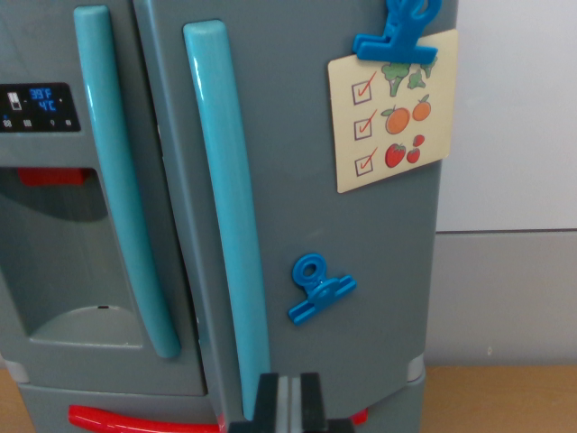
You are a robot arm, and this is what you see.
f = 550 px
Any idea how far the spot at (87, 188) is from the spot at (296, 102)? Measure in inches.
They're about 7.6 in apart.
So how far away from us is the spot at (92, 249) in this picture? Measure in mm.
Maybe 422 mm.
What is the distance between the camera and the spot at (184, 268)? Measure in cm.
Roughly 36.8 cm.
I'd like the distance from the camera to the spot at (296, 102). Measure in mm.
That's 276 mm.
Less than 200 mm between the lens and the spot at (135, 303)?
nope
